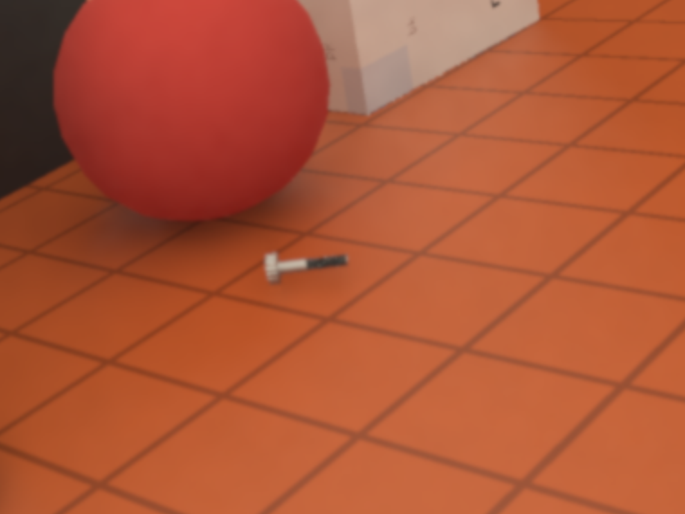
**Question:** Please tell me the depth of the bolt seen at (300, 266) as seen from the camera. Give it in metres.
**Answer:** 0.312 meters

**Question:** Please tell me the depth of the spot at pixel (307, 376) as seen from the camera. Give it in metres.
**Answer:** 0.273 meters

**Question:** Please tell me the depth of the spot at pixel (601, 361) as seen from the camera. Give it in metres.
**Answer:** 0.261 meters

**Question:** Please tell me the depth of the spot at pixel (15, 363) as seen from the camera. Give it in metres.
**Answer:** 0.298 meters

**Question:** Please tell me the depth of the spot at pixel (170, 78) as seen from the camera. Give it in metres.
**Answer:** 0.317 meters

